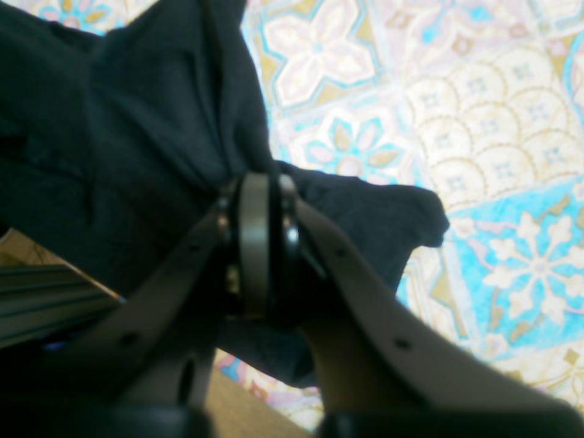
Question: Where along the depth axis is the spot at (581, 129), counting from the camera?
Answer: The camera sees the spot at (581, 129) at a depth of 21.4cm.

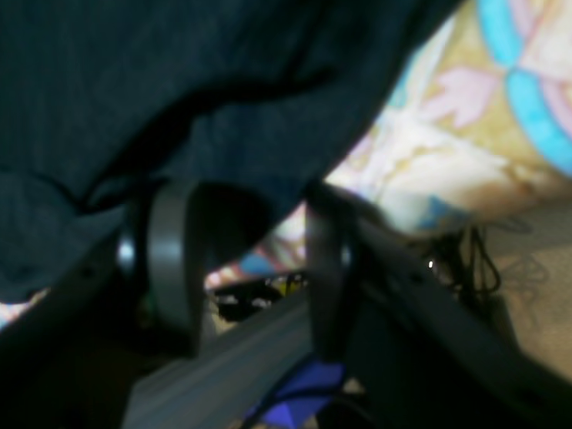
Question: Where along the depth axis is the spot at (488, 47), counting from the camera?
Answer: The camera sees the spot at (488, 47) at a depth of 9.5cm.

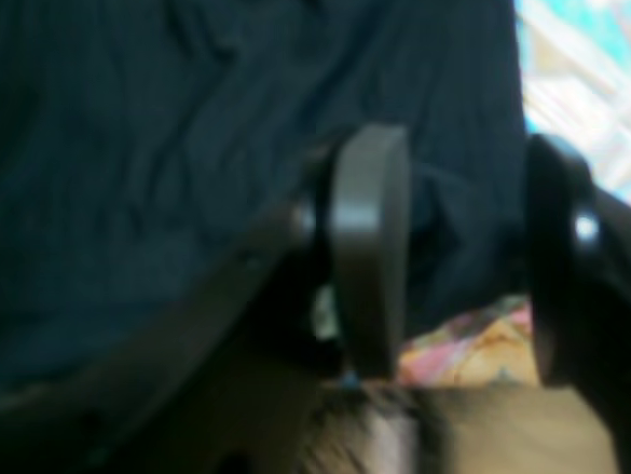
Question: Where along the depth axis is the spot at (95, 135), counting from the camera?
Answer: The camera sees the spot at (95, 135) at a depth of 26.1cm.

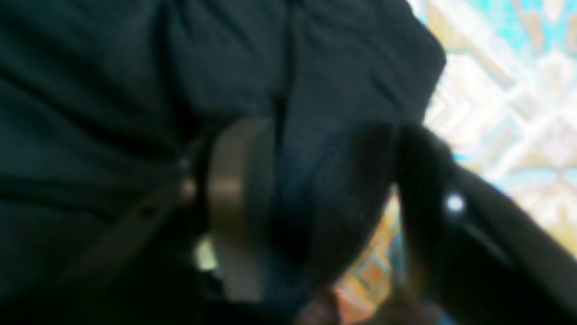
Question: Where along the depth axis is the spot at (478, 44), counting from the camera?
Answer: The camera sees the spot at (478, 44) at a depth of 14.0cm.

